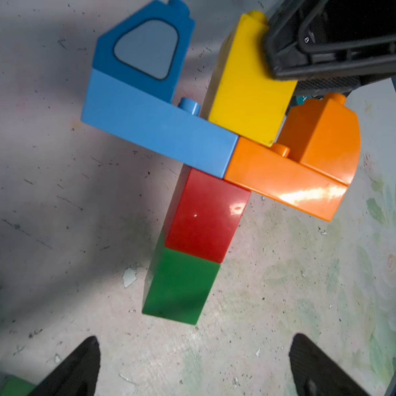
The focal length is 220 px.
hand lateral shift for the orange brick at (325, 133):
6 centimeters to the right.
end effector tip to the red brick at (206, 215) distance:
5 centimeters.
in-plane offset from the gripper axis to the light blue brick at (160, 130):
1 centimeter to the left, then 8 centimeters up.
